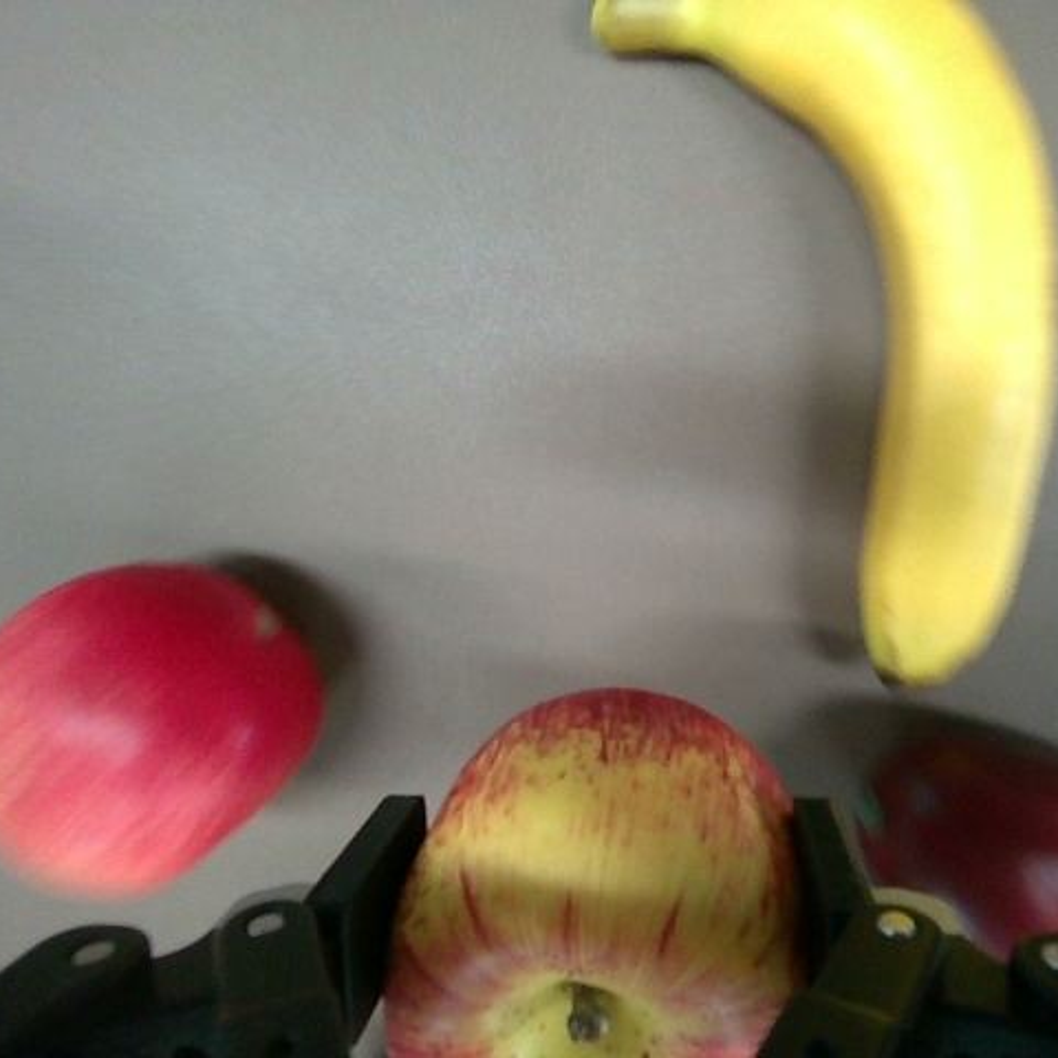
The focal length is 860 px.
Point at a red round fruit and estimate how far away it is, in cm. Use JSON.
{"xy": [135, 717], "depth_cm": 18.5}
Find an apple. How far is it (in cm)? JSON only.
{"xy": [589, 873], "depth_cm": 12.5}
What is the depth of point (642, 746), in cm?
14.5
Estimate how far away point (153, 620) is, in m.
0.192
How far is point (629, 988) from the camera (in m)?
0.125
